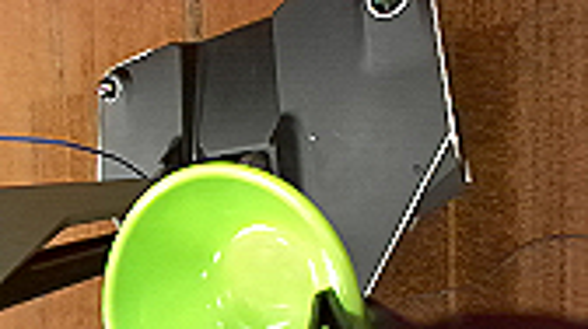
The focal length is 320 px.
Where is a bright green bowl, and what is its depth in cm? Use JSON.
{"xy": [229, 253], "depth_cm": 17.3}
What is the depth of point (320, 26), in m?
0.450
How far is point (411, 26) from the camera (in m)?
0.400
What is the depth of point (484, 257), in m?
0.637
